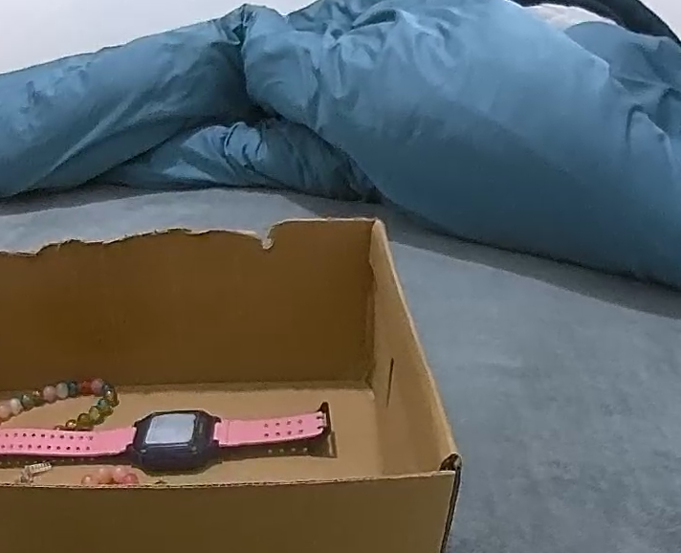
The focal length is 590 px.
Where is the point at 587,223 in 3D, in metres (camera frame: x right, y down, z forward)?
(0.214, -0.054, 0.487)

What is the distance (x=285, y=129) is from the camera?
2.461 feet

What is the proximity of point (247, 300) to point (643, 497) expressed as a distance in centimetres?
26.2

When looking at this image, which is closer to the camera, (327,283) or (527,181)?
(327,283)

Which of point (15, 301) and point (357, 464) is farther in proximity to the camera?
point (15, 301)

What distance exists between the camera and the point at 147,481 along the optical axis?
297 millimetres

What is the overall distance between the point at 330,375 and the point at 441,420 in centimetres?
21.5

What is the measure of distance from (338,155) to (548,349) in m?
0.392

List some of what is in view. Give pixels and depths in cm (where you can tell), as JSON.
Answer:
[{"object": "pink watch", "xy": [163, 439], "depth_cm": 30.6}, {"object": "beaded bracelet", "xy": [69, 390]}]

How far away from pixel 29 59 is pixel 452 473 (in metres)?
2.168

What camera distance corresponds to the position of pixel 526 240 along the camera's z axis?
0.542 meters

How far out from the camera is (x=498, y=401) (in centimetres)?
36.6

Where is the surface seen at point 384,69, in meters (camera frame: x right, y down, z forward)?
(0.039, -0.200, 0.540)

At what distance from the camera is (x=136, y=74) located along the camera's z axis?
731 millimetres

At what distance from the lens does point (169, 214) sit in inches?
27.75

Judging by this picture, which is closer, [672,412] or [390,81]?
[672,412]

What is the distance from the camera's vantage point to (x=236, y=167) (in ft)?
2.506

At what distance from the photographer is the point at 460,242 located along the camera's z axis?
1.965 feet
